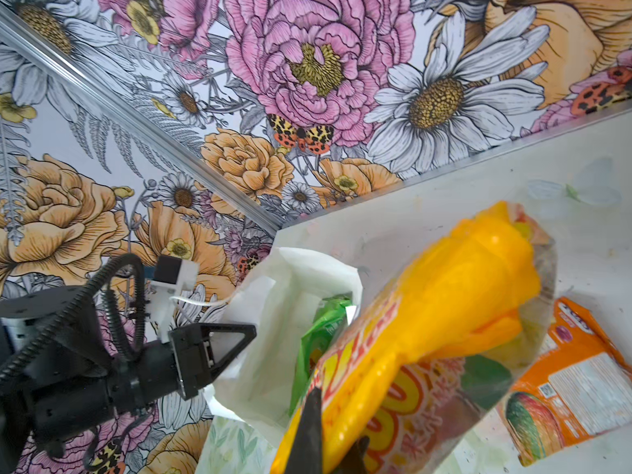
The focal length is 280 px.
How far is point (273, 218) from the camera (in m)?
0.99
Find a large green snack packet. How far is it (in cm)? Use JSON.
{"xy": [329, 319], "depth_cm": 39.3}
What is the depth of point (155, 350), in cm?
29.1
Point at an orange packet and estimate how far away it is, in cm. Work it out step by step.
Pixel: (581, 393)
Opposite edges: (520, 453), (622, 356)
Size in the image = √((622 − 520)² + (453 − 356)²) = 141 px
Actual size ≈ 14.7 cm
Depth = focal length × actual size ÷ size in the image = 280 × 14.7 ÷ 141 = 29.2 cm
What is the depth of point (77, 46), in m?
0.59
